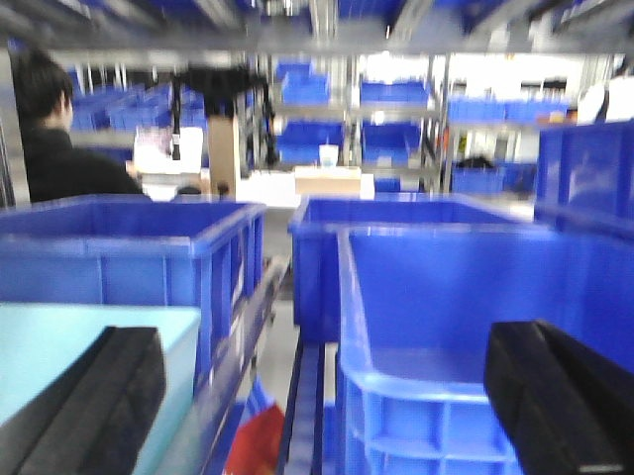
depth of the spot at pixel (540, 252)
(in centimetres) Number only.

63.2

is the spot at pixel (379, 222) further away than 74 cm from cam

yes

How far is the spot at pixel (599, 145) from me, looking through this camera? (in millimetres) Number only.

674

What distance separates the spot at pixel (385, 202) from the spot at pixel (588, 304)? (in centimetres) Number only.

48.9

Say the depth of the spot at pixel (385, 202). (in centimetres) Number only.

103.9

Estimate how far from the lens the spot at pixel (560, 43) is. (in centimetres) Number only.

121.6

